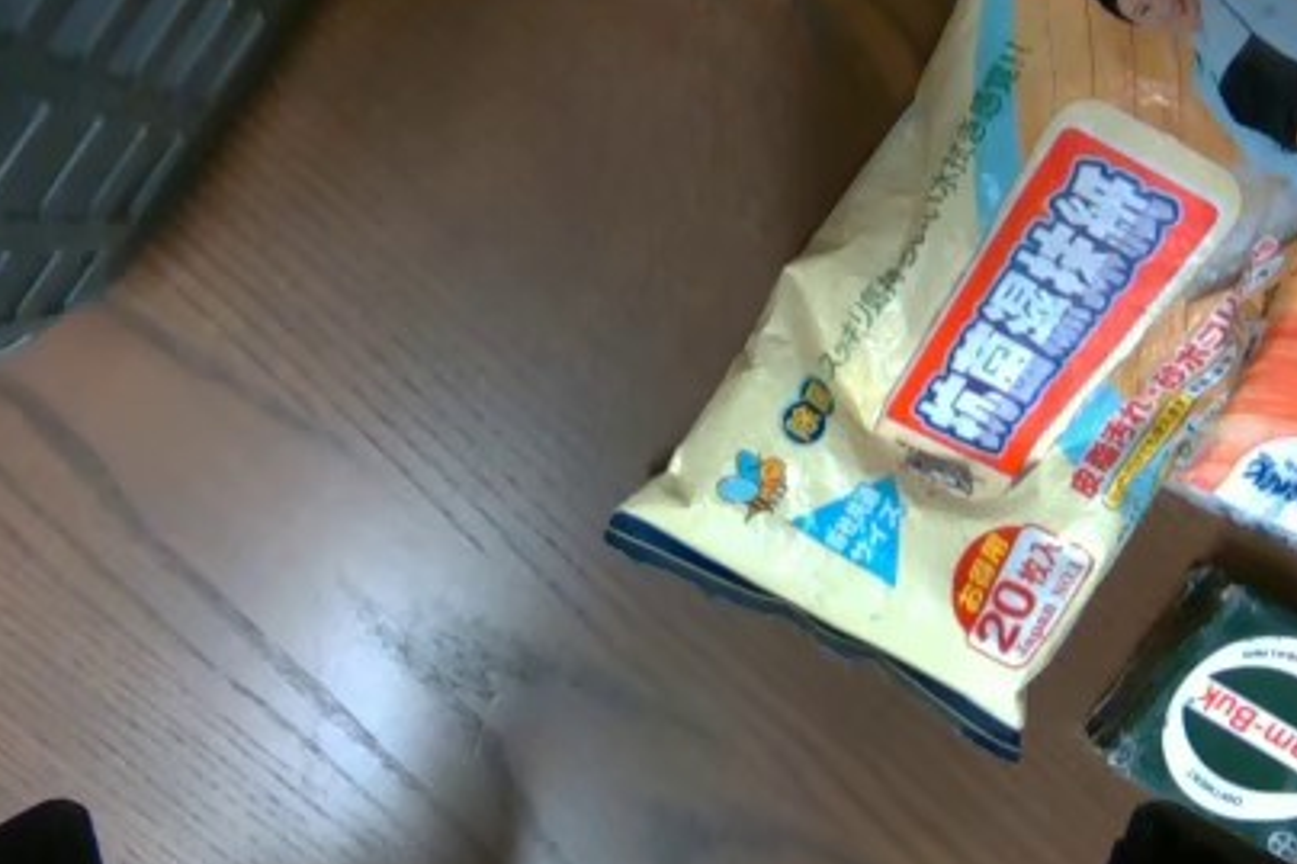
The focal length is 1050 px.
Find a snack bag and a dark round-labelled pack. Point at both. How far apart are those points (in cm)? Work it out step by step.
Snack bag: pixel (1160, 114), depth ≈ 23.9 cm
Dark round-labelled pack: pixel (1253, 721), depth ≈ 28.8 cm
Offset in the image plane ≈ 16.0 cm
Depth offset = 28.8 - 23.9 = 4.9 cm
Straight-line distance = sqrt(offset in the image plane^2 + depth offset^2) = sqrt(16.0^2 + 4.9^2) = 16.7 cm
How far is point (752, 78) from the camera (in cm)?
29.5
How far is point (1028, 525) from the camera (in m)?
0.278
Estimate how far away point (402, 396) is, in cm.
32.0
